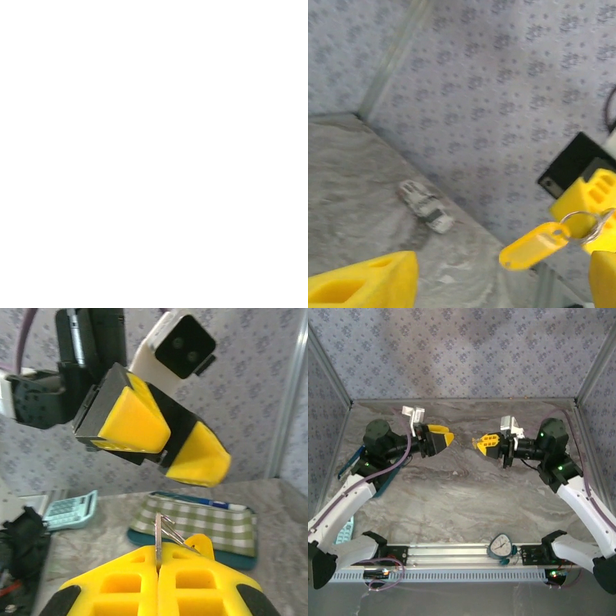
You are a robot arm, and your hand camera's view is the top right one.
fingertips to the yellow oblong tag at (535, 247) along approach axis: 0.05 m.
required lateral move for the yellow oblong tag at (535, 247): Right.
